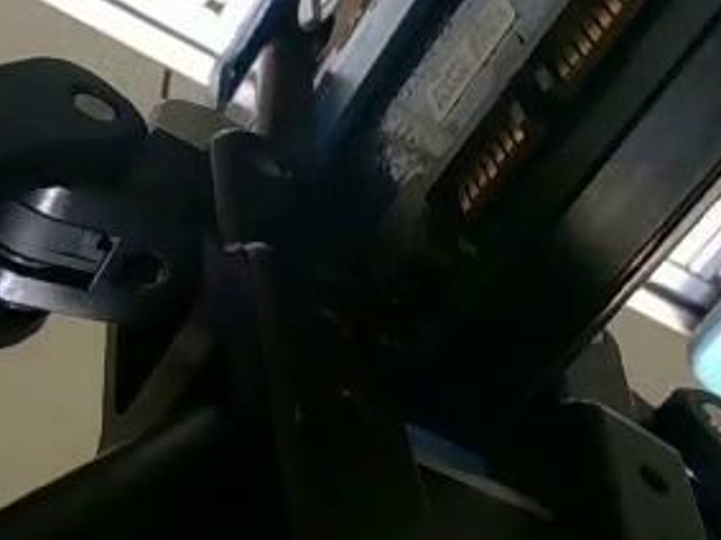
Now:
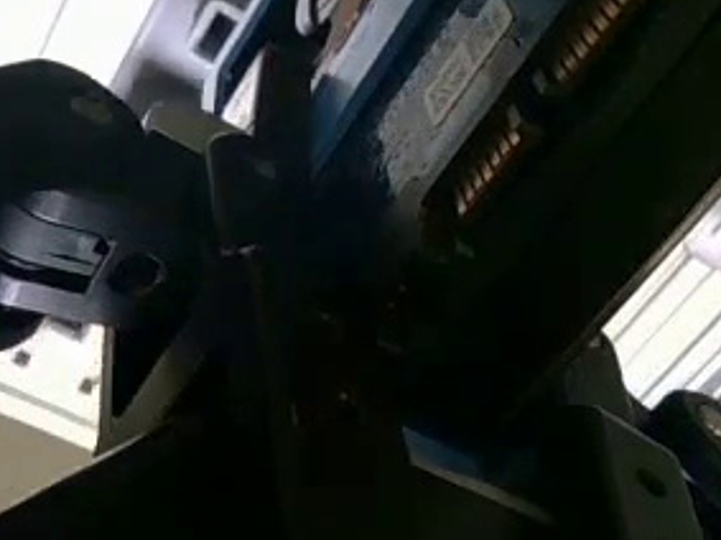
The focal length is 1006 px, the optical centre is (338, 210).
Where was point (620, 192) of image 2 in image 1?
moved
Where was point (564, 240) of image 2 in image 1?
moved
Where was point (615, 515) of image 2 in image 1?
on the gripper
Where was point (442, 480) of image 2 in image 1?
on the gripper
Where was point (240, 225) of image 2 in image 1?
on the gripper
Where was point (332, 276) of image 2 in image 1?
on the gripper
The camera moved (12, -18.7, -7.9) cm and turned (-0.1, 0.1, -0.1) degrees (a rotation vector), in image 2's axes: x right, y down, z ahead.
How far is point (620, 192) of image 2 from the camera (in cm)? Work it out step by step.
Same point in image 1: it moved, so can't triangulate
Estimated depth ≈ 9.3 cm
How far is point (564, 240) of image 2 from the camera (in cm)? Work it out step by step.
Same point in image 1: it moved, so can't triangulate
Estimated depth ≈ 9.6 cm
